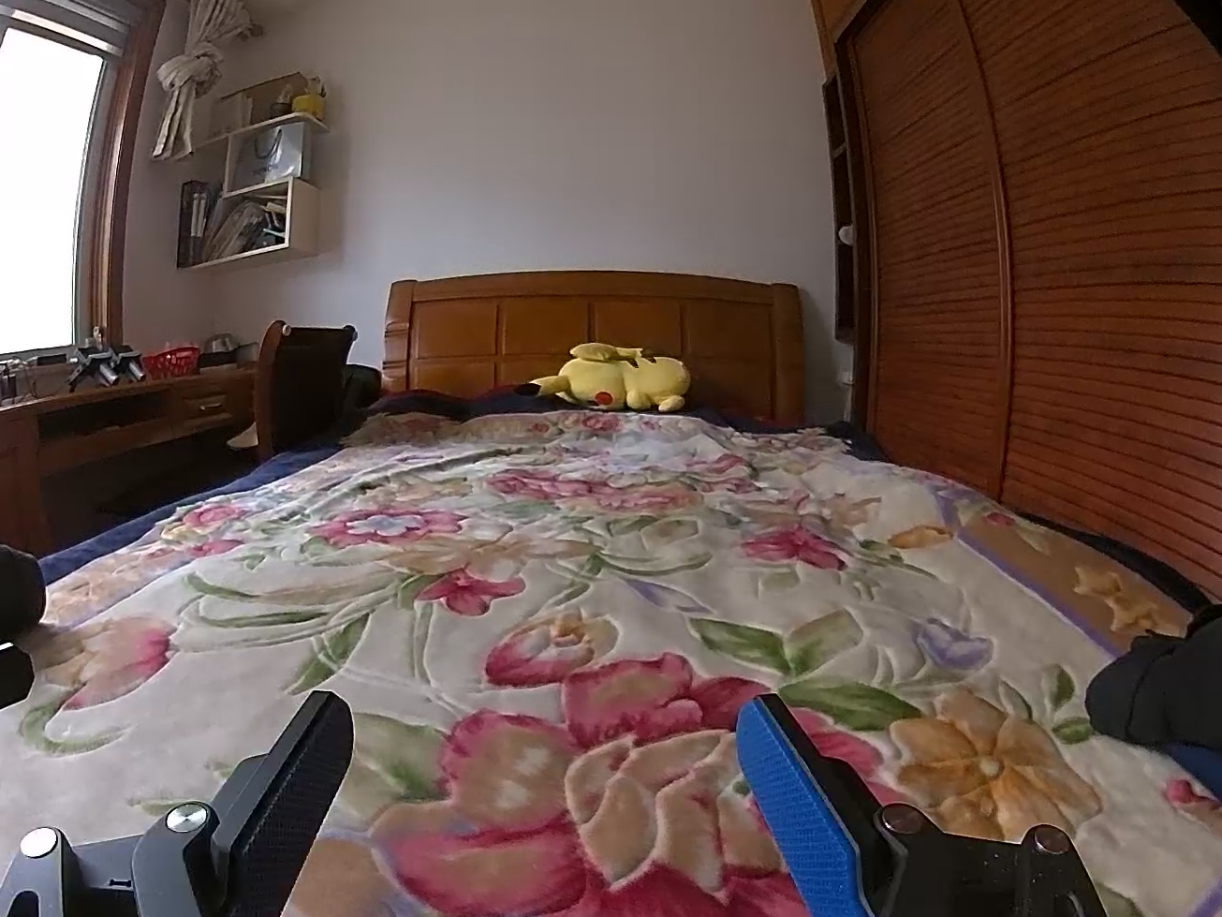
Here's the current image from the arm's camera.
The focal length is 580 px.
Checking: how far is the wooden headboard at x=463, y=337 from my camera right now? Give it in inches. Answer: 72.3 inches.
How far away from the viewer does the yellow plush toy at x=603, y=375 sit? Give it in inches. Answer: 63.4 inches.
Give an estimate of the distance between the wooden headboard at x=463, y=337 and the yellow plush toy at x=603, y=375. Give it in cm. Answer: 53.4 centimetres.
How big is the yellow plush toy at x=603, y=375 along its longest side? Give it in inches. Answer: 14.7 inches.
